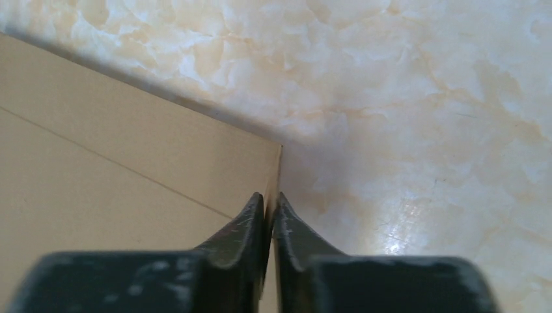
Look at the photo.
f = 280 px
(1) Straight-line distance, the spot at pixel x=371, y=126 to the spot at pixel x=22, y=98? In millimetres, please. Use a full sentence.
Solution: Taking depth into account, the spot at pixel x=371, y=126 and the spot at pixel x=22, y=98 are 262 mm apart.
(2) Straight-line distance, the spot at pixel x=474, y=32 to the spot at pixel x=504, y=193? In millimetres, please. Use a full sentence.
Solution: Taking depth into account, the spot at pixel x=474, y=32 and the spot at pixel x=504, y=193 are 86 mm apart.
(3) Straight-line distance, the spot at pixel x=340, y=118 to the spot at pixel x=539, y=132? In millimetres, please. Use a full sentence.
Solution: Taking depth into account, the spot at pixel x=340, y=118 and the spot at pixel x=539, y=132 are 100 mm apart.
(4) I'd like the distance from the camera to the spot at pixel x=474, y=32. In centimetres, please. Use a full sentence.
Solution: In camera coordinates, the spot at pixel x=474, y=32 has a depth of 14.5 cm.
